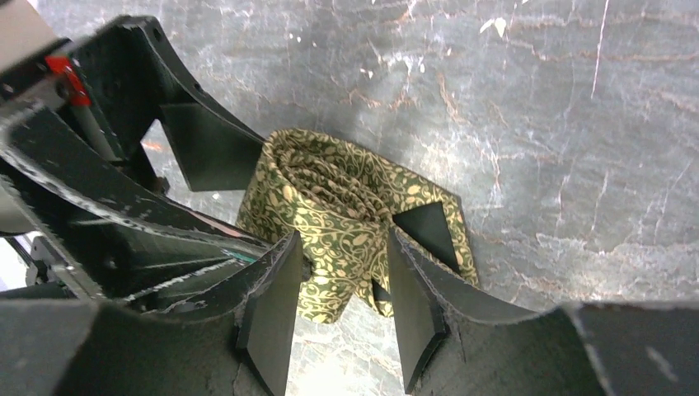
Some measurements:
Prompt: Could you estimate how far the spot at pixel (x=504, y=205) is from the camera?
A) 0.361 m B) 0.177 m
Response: B

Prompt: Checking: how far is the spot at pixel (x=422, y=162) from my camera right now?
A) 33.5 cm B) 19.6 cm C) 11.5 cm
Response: B

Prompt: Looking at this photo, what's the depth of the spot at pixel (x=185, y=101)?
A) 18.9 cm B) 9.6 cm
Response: A

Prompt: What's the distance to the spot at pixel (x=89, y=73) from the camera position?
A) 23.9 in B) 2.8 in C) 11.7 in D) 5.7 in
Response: D

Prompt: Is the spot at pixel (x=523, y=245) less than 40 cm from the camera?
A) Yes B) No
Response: A

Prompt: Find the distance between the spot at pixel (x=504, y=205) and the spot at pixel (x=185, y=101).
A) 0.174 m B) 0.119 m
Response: A

